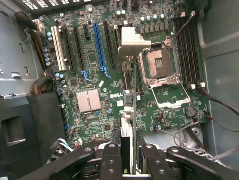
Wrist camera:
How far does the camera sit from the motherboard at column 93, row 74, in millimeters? Roughly 304 millimeters.
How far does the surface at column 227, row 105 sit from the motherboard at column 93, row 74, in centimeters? Roughly 24.7 centimeters.
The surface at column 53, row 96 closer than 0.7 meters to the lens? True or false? True.
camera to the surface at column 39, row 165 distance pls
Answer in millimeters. Roughly 197 millimeters.
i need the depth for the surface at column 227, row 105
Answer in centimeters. Roughly 24.0 centimeters.
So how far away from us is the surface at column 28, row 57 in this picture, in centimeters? Roughly 25.7 centimeters.
